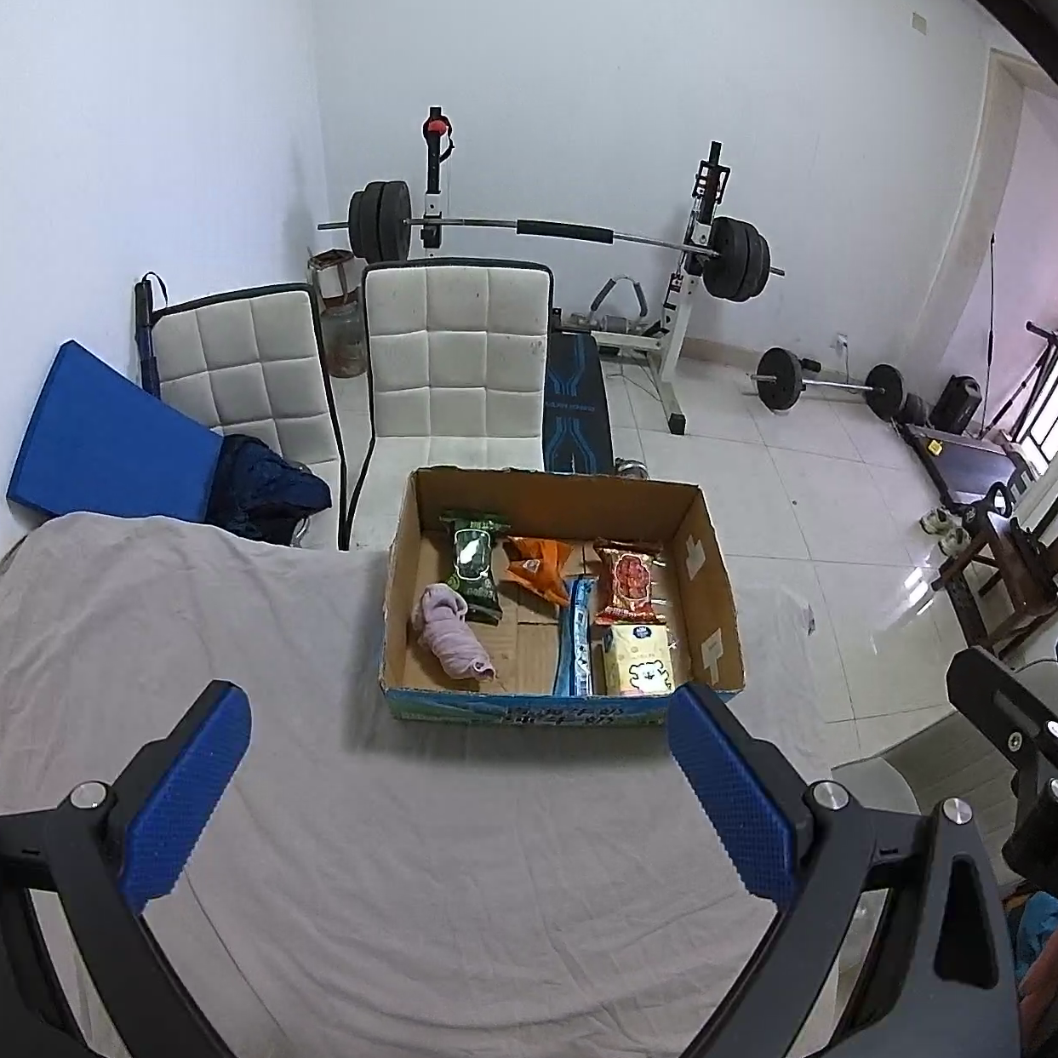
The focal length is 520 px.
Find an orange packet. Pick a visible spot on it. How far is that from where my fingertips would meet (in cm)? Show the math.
Where the fingertips would meet: at (461, 661), depth ≈ 13.1 cm
Orange packet: at (537, 566), depth ≈ 53.6 cm
Forward = object depth - fingertip depth = 53.6 - 13.1 = 40.5 cm
Right of the fingertips ≈ 7.8 cm
Down from the fingertips ≈ 0.8 cm
Straight-line distance = sqrt(forward^2 + right^2 + down^2) = sqrt(40.5^2 + 7.8^2 + 0.8^2) = 41.3 cm
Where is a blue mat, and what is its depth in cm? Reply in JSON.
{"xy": [104, 439], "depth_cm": 69.5}
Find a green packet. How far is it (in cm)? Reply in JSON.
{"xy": [472, 563], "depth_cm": 53.9}
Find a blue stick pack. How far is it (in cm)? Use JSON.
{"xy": [576, 649], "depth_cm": 50.3}
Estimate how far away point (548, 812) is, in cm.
42.2
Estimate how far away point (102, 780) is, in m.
0.389
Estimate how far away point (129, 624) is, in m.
0.510
